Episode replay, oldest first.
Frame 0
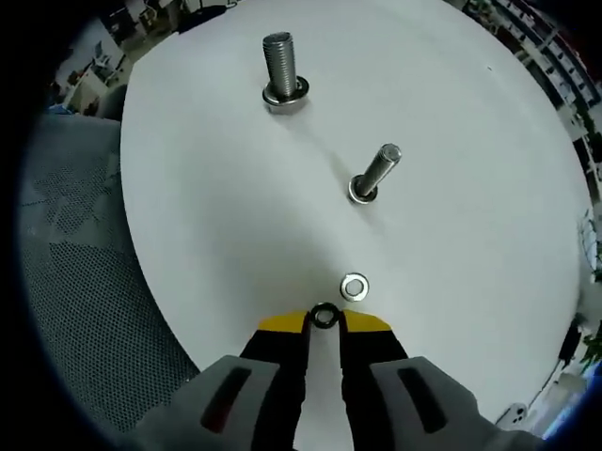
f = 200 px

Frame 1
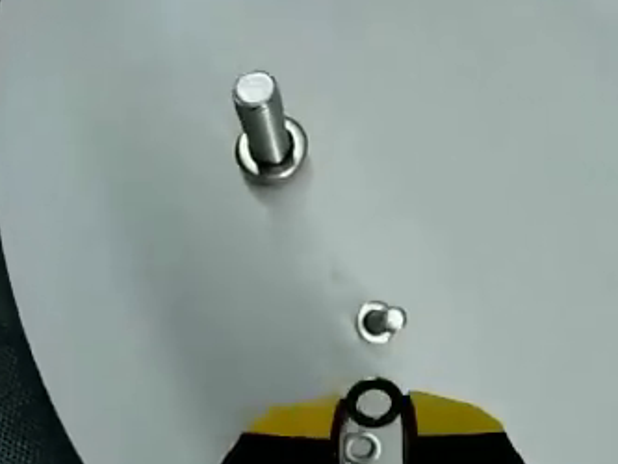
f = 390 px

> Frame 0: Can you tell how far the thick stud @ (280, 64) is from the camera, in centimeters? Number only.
10
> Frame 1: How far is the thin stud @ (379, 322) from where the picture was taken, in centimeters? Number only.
19
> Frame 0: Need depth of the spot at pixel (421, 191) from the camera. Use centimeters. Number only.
13
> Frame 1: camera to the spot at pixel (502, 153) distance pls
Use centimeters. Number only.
21
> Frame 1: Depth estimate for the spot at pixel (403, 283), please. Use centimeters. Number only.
19
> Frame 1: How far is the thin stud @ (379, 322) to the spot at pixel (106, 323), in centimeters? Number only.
15
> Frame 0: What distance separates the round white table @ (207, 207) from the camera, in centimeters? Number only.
13
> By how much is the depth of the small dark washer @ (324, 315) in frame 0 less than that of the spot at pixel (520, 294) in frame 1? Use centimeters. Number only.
7
